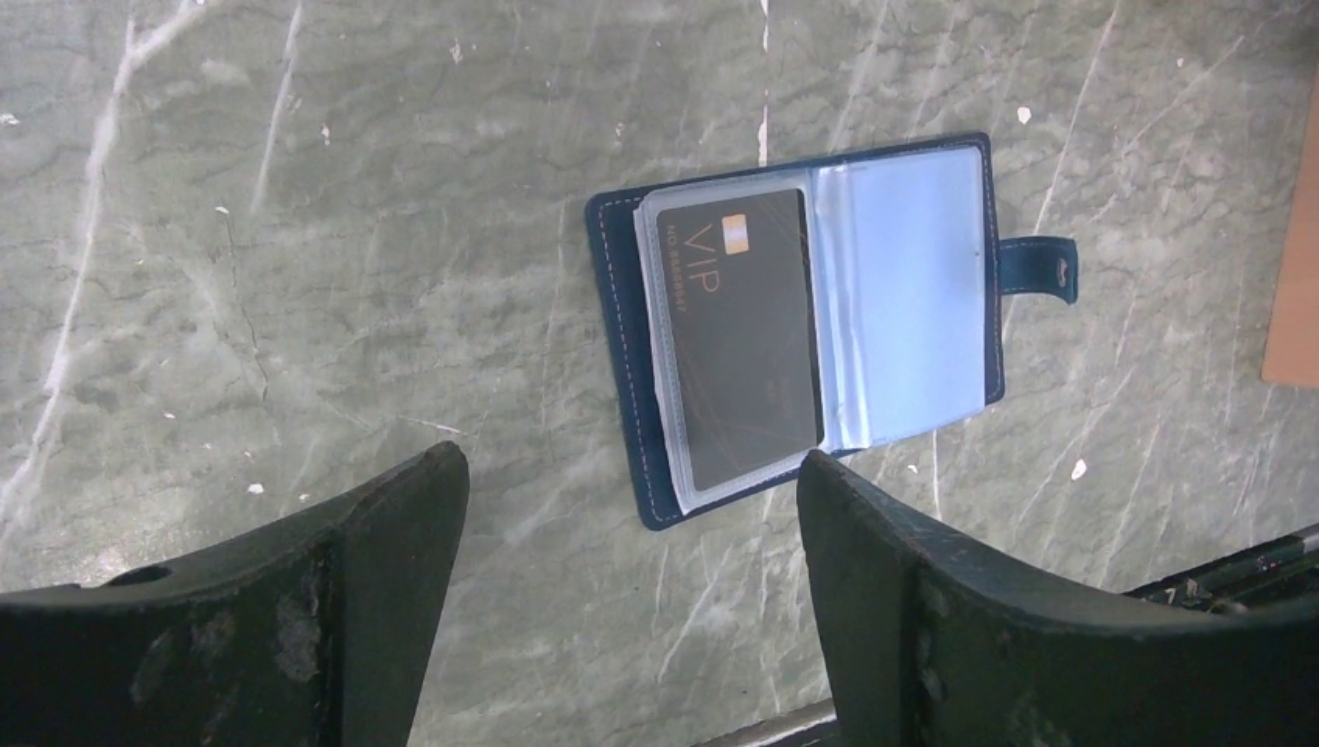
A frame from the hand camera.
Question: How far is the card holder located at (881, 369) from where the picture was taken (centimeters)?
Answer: 23.1 cm

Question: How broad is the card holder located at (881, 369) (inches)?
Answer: 3.9 in

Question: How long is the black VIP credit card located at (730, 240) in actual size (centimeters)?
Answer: 8.5 cm

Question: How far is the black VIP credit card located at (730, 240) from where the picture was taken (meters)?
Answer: 0.199 m

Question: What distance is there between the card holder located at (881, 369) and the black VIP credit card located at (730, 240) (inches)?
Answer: 2.9 in

